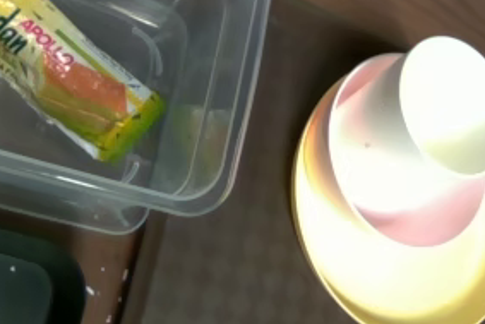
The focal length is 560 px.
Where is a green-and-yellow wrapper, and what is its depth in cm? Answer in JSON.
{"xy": [74, 84], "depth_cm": 29.8}
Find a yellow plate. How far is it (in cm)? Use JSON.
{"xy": [420, 294], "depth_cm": 37.4}
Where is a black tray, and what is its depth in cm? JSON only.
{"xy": [21, 300], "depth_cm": 28.8}
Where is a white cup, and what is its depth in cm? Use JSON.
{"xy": [420, 114], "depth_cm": 29.6}
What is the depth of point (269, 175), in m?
0.35
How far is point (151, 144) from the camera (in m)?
0.32
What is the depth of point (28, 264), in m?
0.29
